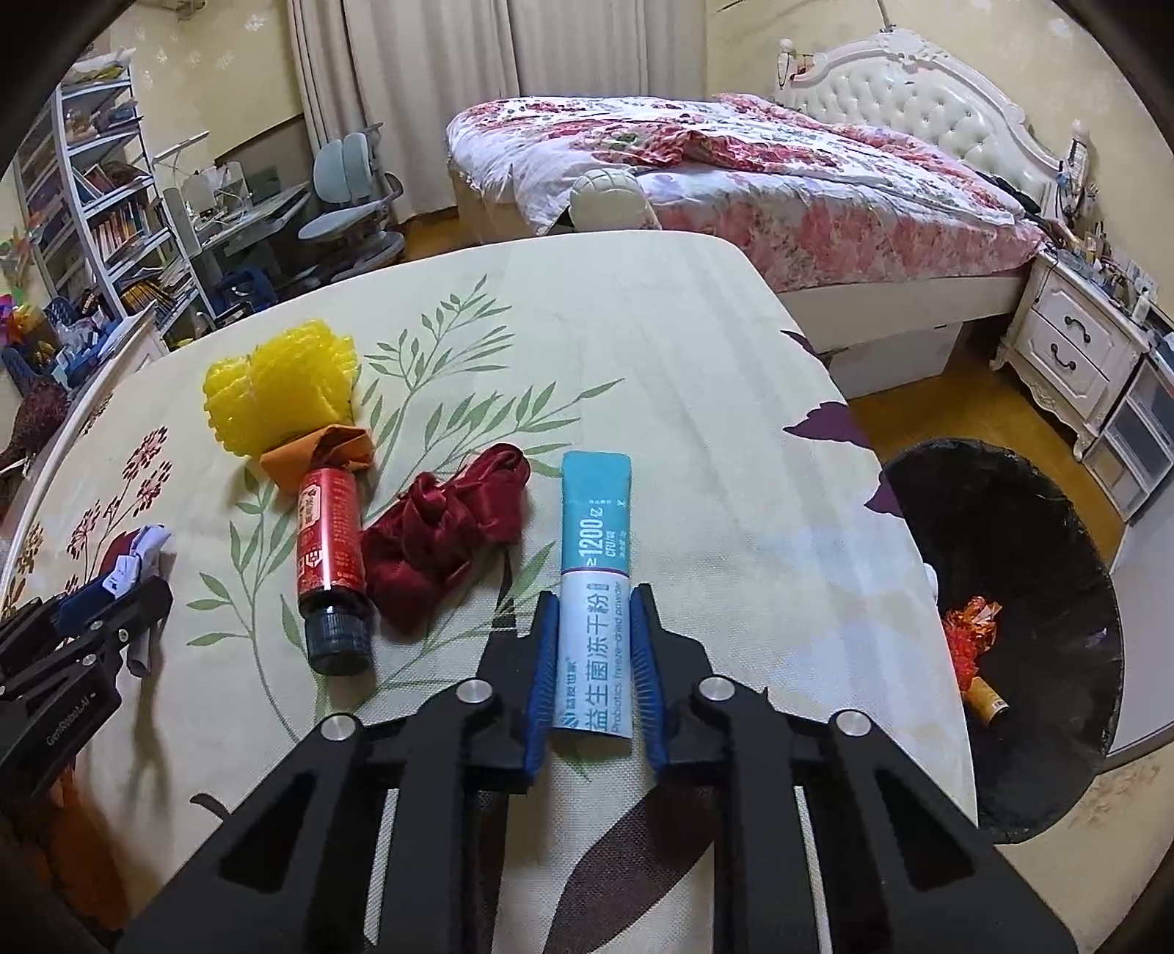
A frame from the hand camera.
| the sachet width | 0.019 m |
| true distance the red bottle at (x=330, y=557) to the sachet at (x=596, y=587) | 0.079 m |
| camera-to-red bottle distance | 0.117 m |
